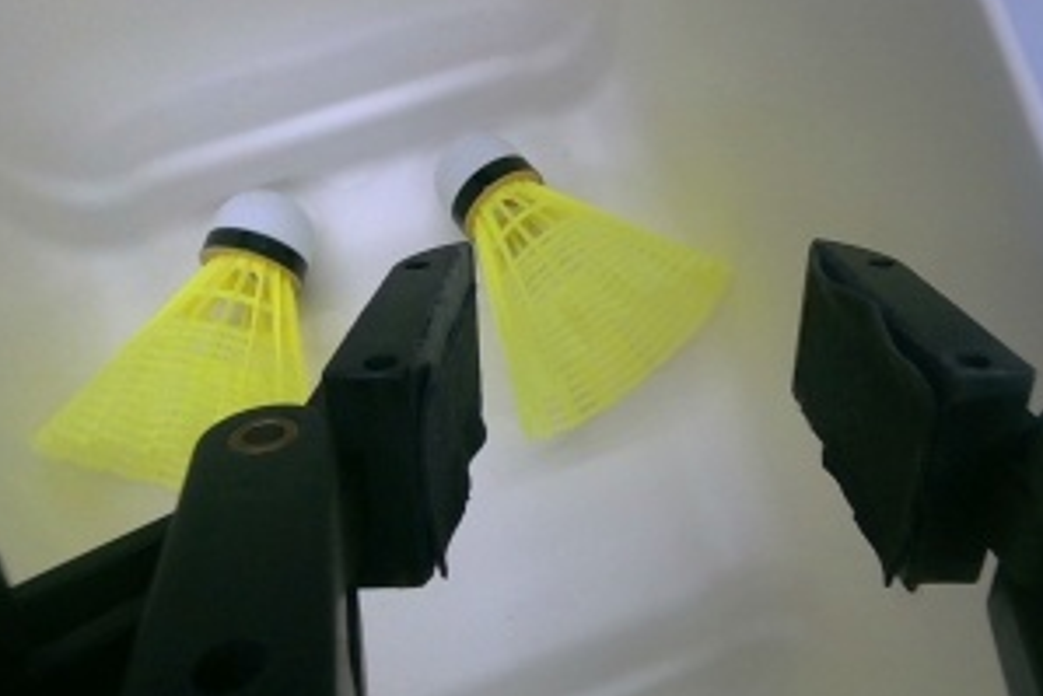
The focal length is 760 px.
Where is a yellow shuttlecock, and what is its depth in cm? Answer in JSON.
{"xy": [208, 361], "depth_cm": 17.5}
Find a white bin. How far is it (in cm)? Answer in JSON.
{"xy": [733, 68], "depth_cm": 24.3}
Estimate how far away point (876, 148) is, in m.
0.244
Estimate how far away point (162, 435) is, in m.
0.167
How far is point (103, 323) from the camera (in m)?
0.212
